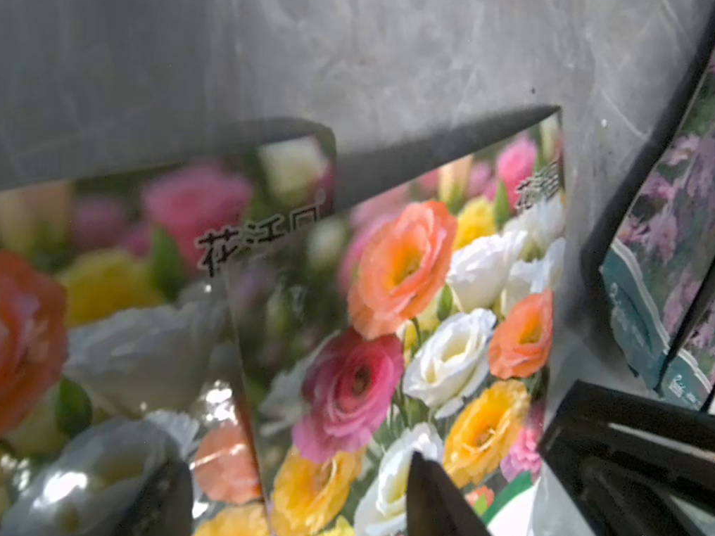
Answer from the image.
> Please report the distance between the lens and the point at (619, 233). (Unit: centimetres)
Depth: 17.7 centimetres.
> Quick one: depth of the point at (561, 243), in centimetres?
It's roughly 16.2 centimetres from the lens.
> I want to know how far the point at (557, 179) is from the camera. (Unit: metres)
Its depth is about 0.148 metres.
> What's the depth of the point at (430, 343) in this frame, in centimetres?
That's 13.4 centimetres.
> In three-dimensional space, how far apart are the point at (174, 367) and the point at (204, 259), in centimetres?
Just about 2.0 centimetres.
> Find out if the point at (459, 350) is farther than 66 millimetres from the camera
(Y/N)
Y
